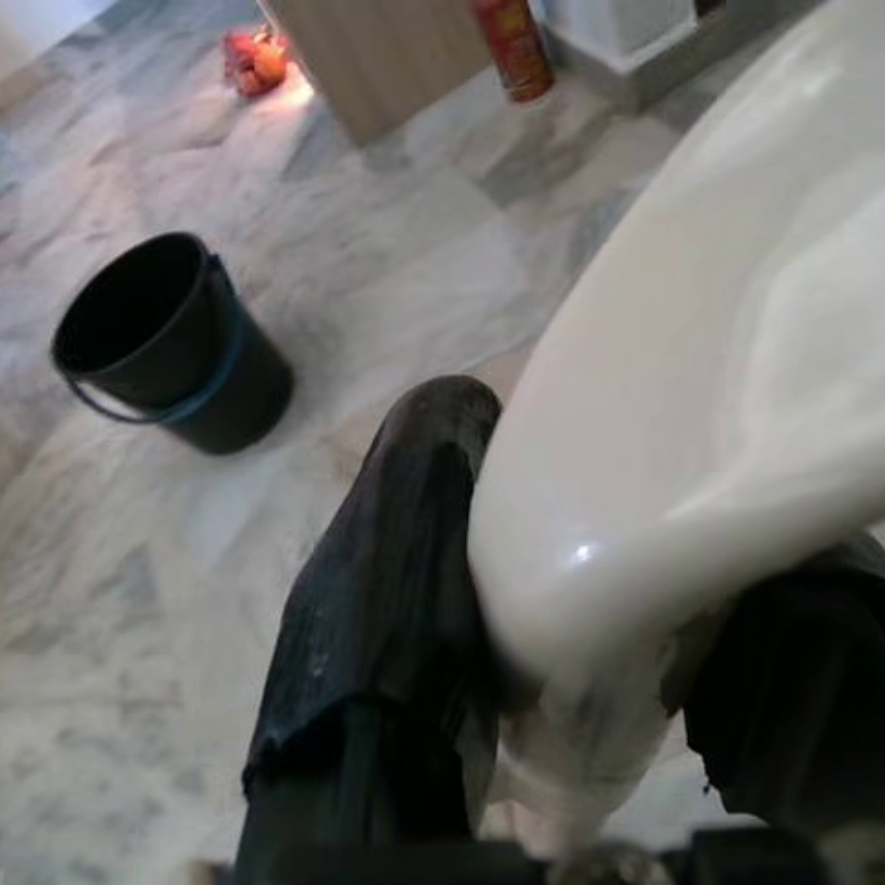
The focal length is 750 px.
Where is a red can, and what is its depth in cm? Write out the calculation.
Pixel: (517, 56)
Opposite edges: (493, 54), (539, 35)
Span in pixels = sqrt((539 - 493)^2 + (54 - 35)^2) = 50 px
Physical span: about 9.0 cm
Distance from the camera = focal length * physical span / span in pixels = 750 * 9.0 / 50 = 135.0 cm
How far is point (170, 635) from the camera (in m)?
1.069
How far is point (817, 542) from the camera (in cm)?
6.7
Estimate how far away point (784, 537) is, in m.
0.066
